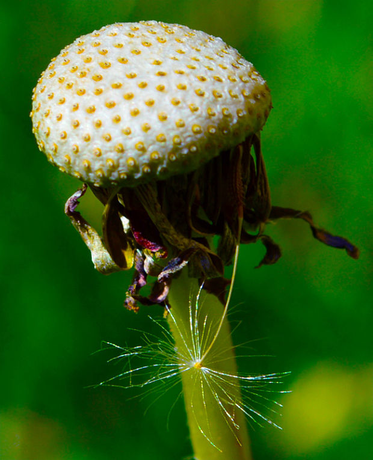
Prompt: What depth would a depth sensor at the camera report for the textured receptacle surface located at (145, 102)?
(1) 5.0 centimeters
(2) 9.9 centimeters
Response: (1)

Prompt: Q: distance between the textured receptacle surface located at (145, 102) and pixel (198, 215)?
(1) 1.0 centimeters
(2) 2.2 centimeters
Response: (1)

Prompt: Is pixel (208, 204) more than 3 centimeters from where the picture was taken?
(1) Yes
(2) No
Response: (1)

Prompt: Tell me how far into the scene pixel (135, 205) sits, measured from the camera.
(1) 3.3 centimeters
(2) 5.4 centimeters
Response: (2)

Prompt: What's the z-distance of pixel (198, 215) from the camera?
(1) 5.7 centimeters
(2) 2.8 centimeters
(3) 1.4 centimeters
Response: (1)

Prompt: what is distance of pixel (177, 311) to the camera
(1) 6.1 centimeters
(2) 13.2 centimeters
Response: (1)

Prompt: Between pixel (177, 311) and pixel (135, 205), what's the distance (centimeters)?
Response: 1.0 centimeters

